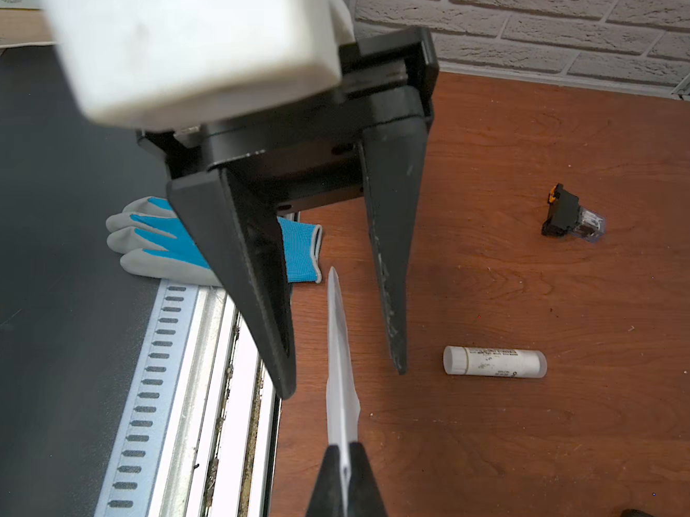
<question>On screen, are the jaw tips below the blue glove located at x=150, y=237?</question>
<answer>Yes</answer>
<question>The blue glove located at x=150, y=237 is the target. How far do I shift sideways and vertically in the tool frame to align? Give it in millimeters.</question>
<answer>Left 193 millimeters, then down 52 millimeters</answer>
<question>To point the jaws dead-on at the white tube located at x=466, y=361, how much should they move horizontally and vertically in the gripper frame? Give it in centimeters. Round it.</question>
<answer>Right 12 centimeters, then down 15 centimeters</answer>
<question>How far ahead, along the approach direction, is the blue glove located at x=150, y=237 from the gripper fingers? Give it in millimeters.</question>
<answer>273 millimeters</answer>
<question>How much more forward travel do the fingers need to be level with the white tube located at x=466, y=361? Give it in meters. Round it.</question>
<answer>0.20 meters</answer>
